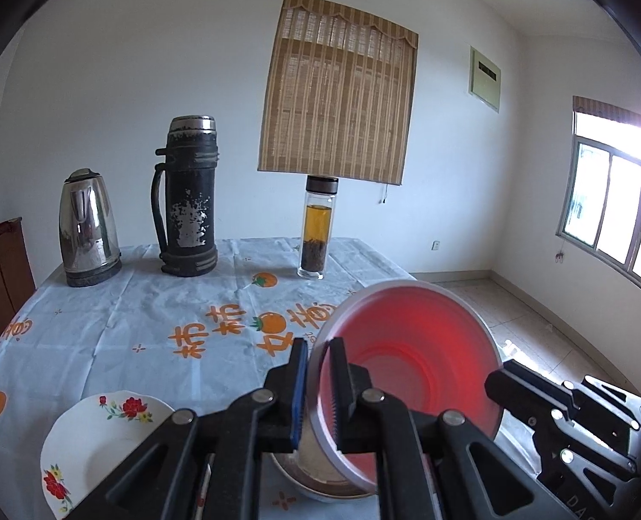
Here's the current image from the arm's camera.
Q: distance between the pink bowl located at (412, 363) and the counter located at (156, 312)? Reply in plain English.
approx 405 millimeters
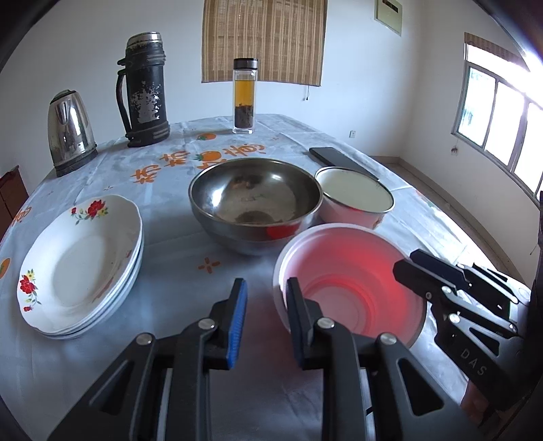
Q: distance between the red plastic bowl located at (349, 282) and the steel bowl located at (254, 204)? Reply in plain English.
approx 130 millimeters
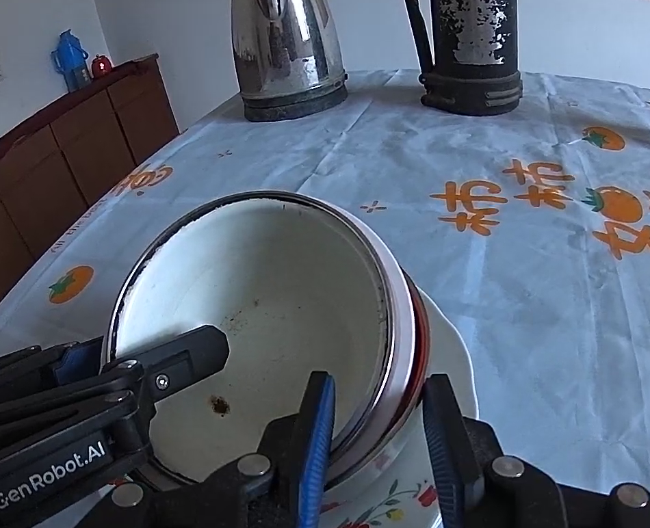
Q: distance between the steel kettle located at (287, 39) and the worktop located at (608, 353)? Reply in plain English.
approx 522 millimeters
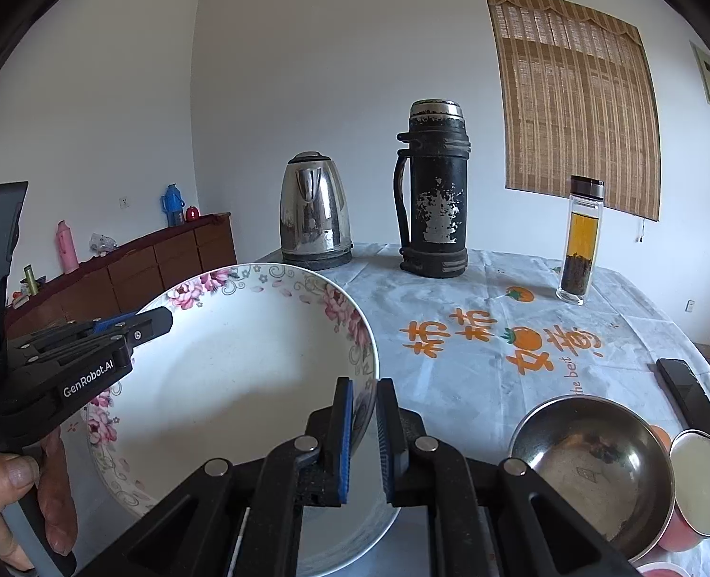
Q: distance between the tea bottle located at (581, 240) and the worn black flask located at (433, 188)? Reply in plain English.
approx 274 millimeters
